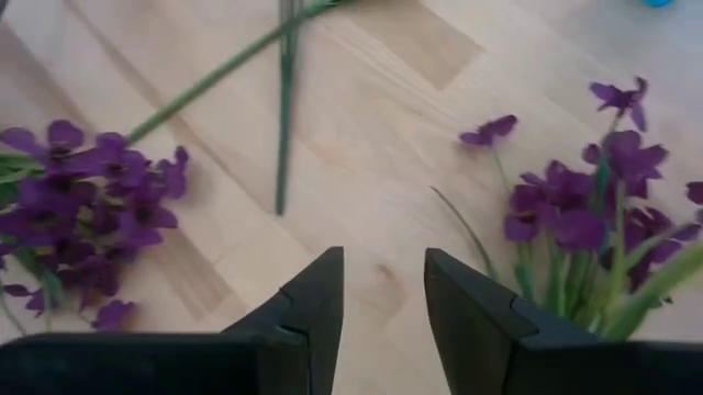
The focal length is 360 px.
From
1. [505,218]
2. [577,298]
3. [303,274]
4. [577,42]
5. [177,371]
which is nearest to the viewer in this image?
[177,371]

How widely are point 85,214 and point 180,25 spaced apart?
0.516ft

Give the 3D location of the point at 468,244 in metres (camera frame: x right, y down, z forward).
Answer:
(0.070, 0.027, 0.214)

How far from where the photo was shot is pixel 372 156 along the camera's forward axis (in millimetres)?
233

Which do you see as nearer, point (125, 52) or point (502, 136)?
point (502, 136)

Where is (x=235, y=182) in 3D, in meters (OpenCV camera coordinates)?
(-0.076, -0.011, 0.231)

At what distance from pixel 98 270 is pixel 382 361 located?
0.176 metres

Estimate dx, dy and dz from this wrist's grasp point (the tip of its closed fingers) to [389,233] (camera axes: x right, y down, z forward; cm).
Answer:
(1.2, 0.2, 10.9)

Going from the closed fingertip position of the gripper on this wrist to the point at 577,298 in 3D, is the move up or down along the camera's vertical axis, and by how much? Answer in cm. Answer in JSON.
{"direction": "down", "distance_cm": 3.6}

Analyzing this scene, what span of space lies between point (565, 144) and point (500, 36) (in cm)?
9.2

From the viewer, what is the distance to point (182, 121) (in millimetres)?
245

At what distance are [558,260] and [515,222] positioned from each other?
0.102ft

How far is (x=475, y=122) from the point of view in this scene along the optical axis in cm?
23.7

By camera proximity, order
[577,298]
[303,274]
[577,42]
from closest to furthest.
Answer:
[303,274], [577,298], [577,42]

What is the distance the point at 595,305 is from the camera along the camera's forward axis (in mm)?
190

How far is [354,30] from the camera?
262 mm

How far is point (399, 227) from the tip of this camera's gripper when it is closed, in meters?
0.111

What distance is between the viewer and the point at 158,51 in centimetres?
26.3

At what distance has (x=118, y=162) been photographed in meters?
0.211

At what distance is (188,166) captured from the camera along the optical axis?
0.773 ft

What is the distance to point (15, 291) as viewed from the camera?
0.700 ft

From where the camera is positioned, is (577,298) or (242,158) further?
(242,158)

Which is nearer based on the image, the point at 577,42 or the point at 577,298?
the point at 577,298

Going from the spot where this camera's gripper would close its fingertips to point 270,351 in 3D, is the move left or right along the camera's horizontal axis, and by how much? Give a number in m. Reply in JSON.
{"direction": "left", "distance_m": 0.019}

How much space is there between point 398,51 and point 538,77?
0.327 ft

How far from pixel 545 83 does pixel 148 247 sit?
0.933 feet

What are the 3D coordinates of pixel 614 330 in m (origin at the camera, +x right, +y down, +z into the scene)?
(0.140, 0.070, 0.187)
